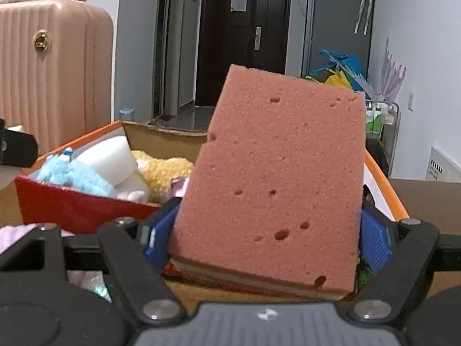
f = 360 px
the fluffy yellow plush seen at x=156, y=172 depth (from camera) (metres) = 0.358
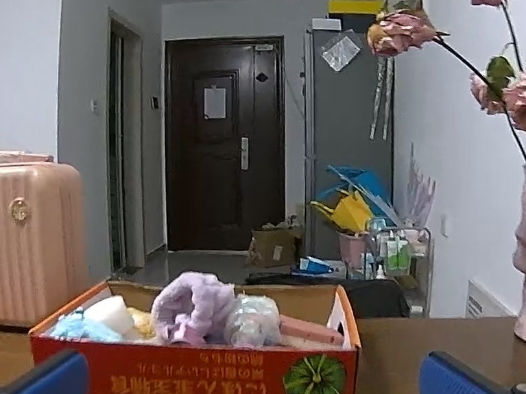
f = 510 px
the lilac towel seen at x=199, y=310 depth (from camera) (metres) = 0.517
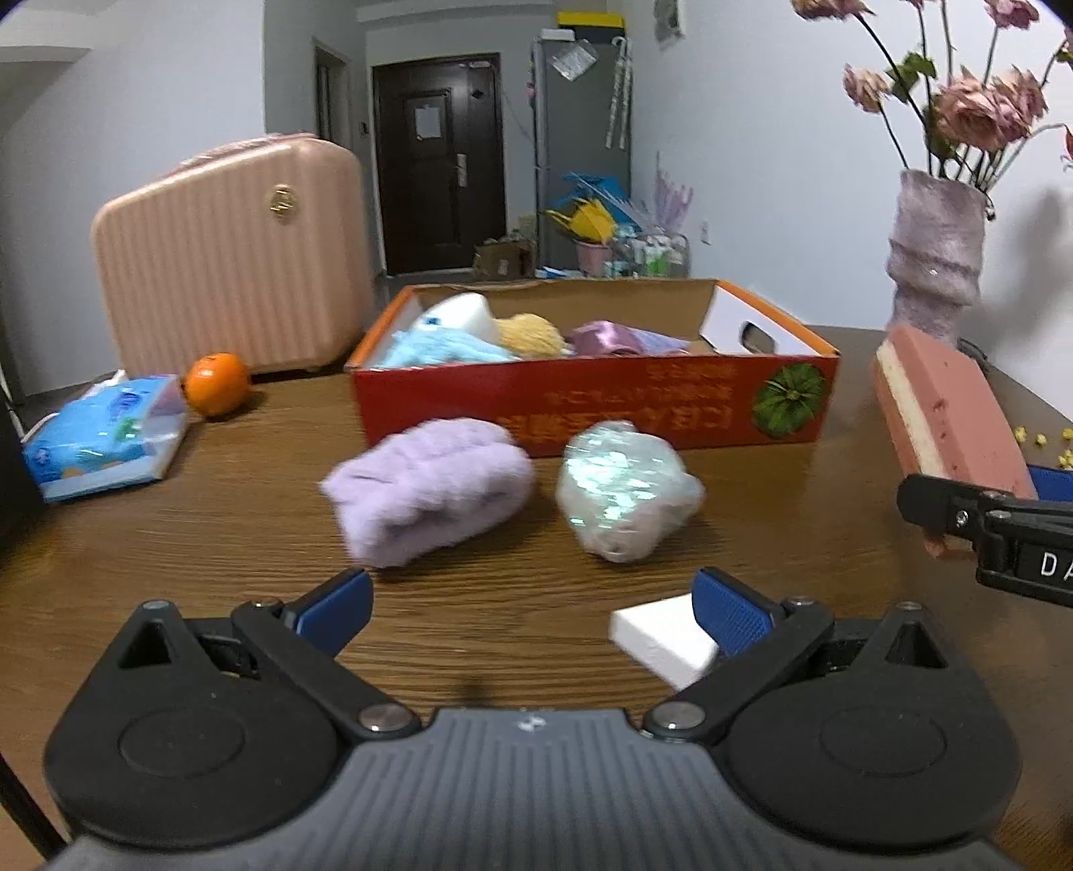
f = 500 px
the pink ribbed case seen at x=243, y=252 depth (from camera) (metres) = 0.389
